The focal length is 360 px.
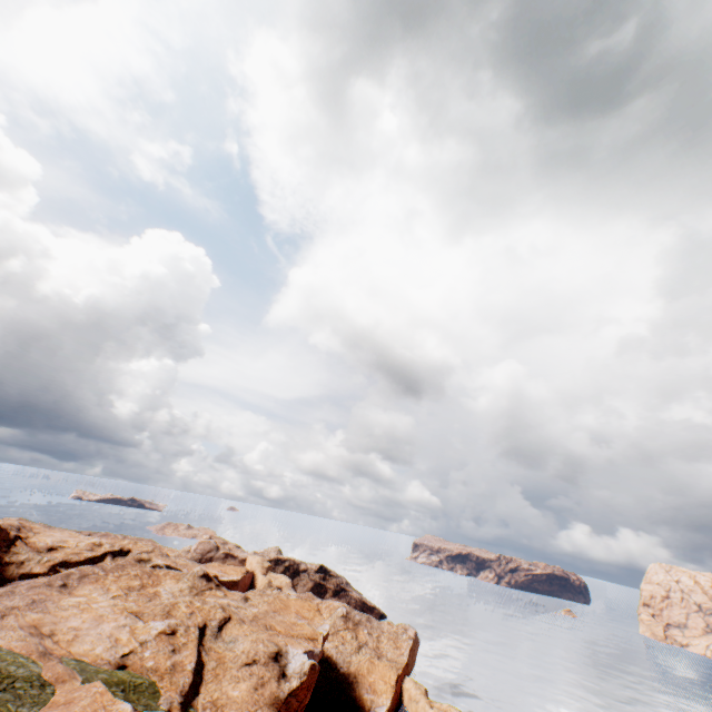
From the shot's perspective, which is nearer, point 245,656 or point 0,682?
point 0,682

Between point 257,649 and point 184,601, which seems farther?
point 184,601

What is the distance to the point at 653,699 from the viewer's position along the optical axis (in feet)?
255

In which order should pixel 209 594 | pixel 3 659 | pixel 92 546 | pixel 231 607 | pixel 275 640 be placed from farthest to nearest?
pixel 92 546, pixel 209 594, pixel 231 607, pixel 275 640, pixel 3 659

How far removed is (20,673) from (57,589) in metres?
23.9

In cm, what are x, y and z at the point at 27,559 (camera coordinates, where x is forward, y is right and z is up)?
(5466, -5047, -3117)

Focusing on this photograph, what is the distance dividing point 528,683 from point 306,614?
56015mm

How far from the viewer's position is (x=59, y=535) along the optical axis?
6900 centimetres

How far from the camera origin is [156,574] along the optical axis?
55.7m

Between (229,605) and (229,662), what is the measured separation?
12.8m

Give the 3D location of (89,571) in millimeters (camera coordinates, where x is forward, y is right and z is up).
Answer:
(48812, -36533, -29516)

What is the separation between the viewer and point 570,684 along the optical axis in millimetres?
76062

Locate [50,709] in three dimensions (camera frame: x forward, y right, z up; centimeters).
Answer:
(2055, -1763, -2039)

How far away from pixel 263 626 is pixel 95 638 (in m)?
18.9

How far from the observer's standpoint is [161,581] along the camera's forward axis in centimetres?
5453

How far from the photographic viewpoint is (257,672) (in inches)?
1291

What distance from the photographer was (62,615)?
34.7m

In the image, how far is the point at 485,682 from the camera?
6856 centimetres

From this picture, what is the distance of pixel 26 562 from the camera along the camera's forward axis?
5319cm

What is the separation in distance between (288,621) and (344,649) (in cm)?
1688

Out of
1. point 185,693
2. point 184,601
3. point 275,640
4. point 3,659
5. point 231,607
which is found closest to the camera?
point 3,659

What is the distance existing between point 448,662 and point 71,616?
72.7 m

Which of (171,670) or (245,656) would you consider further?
(245,656)
